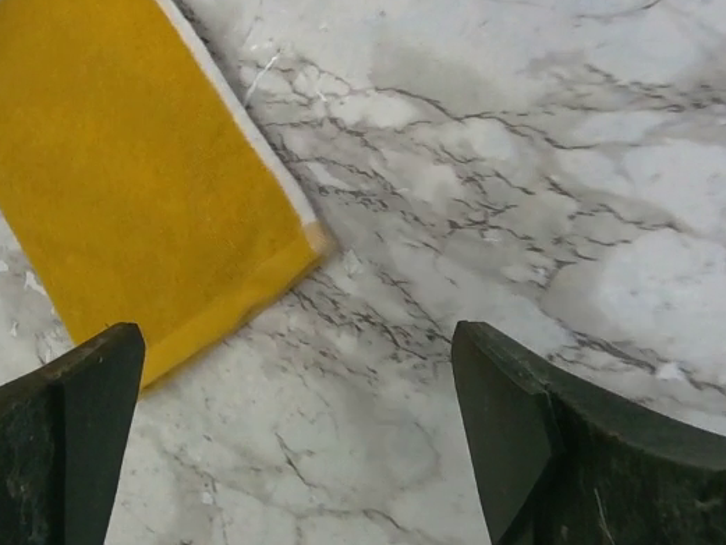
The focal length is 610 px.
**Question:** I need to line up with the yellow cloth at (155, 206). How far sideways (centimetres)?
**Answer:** 7 left

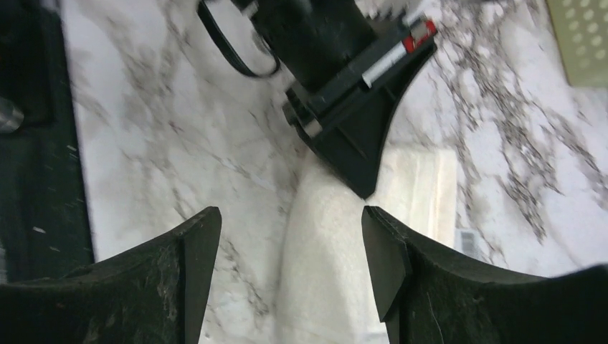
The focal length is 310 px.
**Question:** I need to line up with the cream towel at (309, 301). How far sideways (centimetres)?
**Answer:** 1 right

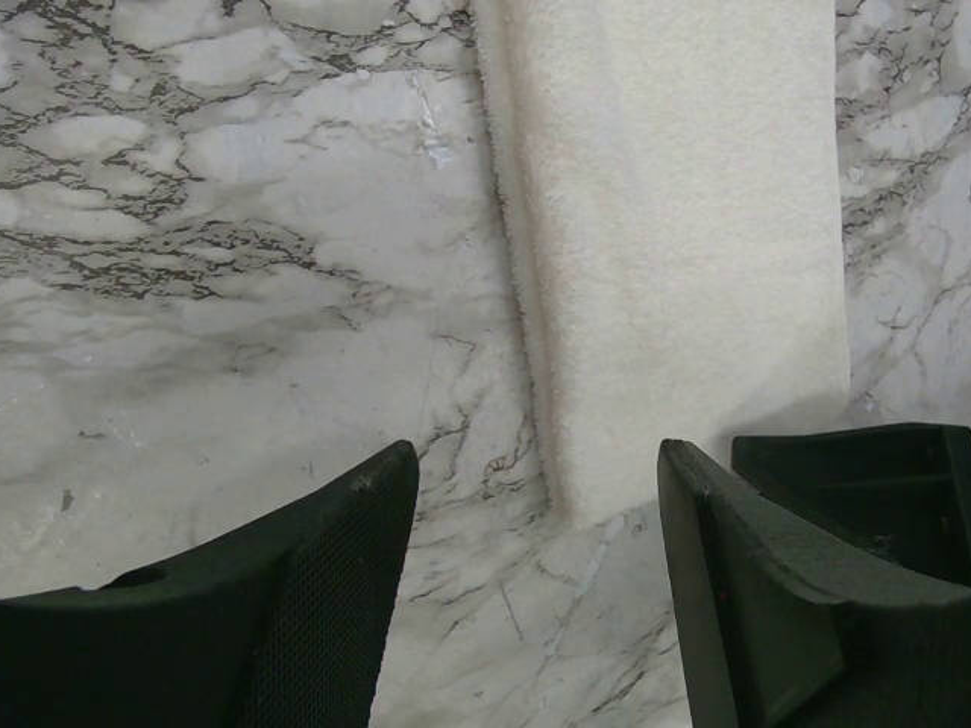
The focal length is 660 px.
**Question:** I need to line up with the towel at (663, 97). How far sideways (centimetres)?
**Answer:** 4 right

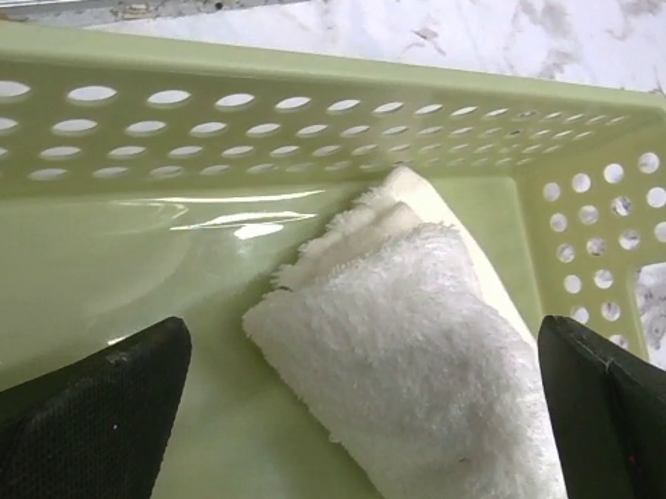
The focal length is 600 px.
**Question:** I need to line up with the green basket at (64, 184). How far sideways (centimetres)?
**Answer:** 8 left

